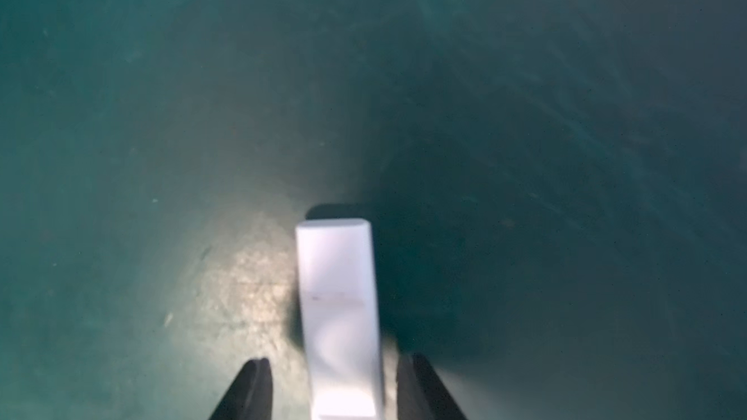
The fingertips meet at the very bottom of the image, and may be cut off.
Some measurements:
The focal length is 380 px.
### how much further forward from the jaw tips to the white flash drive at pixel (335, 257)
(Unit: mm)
12 mm

